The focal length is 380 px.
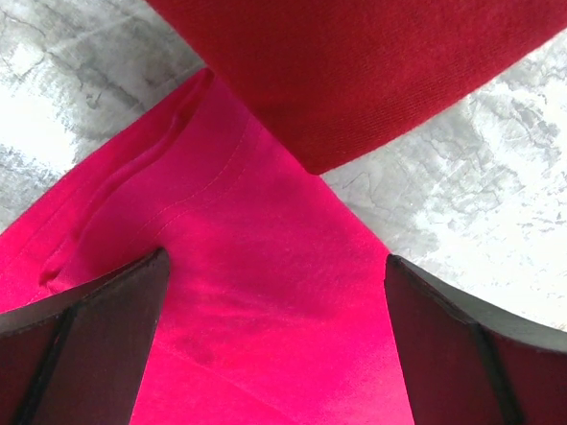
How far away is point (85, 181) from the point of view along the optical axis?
13.4 cm

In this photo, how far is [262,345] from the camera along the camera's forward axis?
0.186 metres

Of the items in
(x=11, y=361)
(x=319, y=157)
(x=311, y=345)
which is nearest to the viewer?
(x=11, y=361)

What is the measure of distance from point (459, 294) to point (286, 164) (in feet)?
0.256

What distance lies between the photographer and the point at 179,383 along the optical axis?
18.4cm

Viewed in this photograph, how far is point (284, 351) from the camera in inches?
7.53

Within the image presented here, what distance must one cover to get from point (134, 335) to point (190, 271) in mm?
43

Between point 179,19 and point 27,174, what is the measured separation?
9.7cm

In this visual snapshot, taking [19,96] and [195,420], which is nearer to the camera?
[19,96]

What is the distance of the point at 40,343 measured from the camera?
75 mm

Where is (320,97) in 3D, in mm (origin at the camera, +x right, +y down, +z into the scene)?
(8, -24, 77)

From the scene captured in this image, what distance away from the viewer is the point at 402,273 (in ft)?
0.409

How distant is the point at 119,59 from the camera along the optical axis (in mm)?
122

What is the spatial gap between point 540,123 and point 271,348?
0.563 ft

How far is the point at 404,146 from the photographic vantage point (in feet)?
0.533

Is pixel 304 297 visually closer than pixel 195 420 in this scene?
Yes

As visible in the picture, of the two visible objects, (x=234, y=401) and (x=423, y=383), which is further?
(x=234, y=401)

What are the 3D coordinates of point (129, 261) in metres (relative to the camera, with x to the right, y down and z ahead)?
(-0.060, 0.019, 0.147)

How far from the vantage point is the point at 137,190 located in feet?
0.449

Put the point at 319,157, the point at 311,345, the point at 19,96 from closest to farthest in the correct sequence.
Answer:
1. the point at 319,157
2. the point at 19,96
3. the point at 311,345

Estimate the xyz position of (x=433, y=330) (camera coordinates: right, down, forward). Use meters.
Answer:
(0.039, 0.031, 0.096)

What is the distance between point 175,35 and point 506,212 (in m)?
0.180

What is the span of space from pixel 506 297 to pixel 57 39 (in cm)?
25.8
